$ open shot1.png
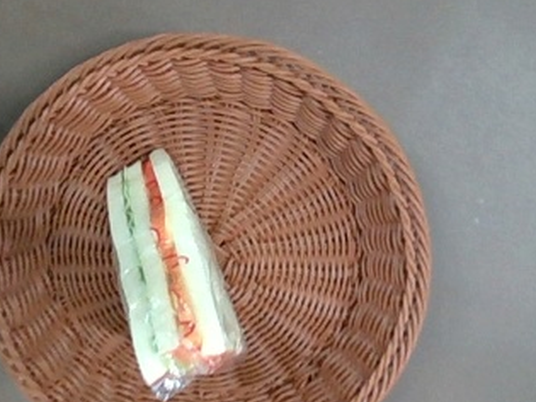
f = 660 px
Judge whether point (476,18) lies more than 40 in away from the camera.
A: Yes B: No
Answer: B: No
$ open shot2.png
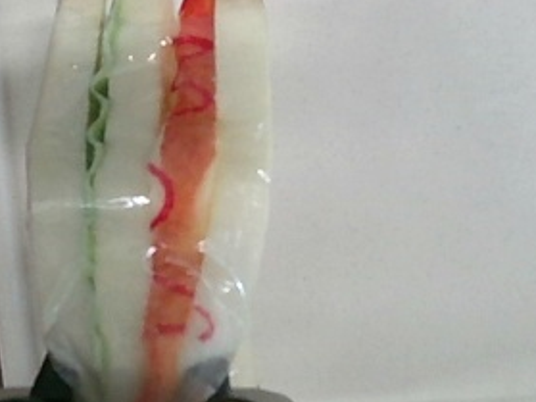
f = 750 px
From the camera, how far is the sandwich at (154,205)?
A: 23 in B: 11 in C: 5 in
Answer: C: 5 in
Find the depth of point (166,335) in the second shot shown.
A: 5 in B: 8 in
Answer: A: 5 in
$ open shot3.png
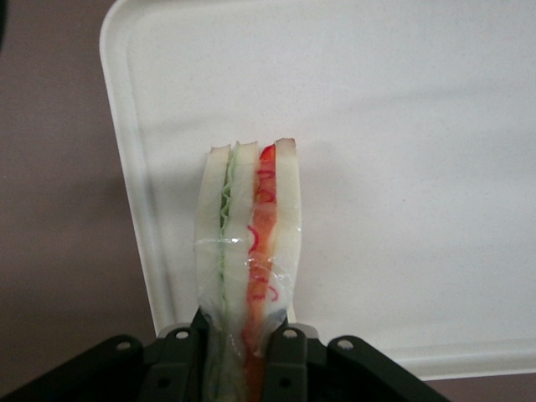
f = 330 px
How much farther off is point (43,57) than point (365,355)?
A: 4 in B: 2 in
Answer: A: 4 in
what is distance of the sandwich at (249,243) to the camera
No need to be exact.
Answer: 5 in
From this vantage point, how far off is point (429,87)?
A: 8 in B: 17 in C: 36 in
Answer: A: 8 in
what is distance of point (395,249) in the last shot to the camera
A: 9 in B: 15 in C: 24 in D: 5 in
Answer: A: 9 in
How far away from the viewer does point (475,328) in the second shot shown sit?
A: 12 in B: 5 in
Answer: A: 12 in
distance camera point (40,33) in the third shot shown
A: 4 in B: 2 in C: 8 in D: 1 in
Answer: C: 8 in
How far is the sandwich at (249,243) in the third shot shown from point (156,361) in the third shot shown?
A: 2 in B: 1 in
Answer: A: 2 in
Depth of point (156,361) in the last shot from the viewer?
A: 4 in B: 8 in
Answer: A: 4 in
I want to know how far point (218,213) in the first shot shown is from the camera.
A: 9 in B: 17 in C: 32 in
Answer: B: 17 in
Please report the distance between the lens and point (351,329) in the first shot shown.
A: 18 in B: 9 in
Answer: A: 18 in
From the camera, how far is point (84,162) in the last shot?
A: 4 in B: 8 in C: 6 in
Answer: B: 8 in
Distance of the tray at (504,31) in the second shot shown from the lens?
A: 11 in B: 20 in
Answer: A: 11 in
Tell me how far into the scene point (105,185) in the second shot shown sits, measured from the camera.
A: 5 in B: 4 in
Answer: A: 5 in
